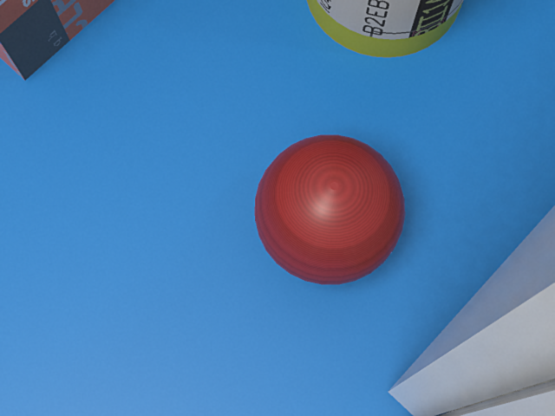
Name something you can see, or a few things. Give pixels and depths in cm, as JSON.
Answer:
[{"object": "ball", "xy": [329, 210], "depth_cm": 26.0}]

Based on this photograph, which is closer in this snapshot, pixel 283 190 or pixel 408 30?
pixel 283 190

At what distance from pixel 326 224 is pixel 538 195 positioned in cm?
9.8

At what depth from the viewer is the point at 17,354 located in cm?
29.6

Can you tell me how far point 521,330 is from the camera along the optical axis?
14.2cm

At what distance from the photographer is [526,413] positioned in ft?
0.48

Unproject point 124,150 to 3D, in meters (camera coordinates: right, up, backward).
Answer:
(-0.058, 0.022, -0.319)

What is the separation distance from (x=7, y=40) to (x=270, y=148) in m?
0.10

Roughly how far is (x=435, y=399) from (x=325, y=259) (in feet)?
0.18

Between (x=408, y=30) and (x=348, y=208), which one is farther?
(x=408, y=30)

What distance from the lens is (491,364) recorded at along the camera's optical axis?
0.17m

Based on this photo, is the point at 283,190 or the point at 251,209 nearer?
the point at 283,190

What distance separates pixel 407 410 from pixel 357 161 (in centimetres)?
9.0

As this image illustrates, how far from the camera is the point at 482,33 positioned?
333mm

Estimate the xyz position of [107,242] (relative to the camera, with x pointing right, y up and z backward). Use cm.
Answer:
(-6.2, -1.2, -30.8)

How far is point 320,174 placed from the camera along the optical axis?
26.3 centimetres

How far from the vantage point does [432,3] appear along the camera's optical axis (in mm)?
295

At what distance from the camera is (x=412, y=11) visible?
297mm
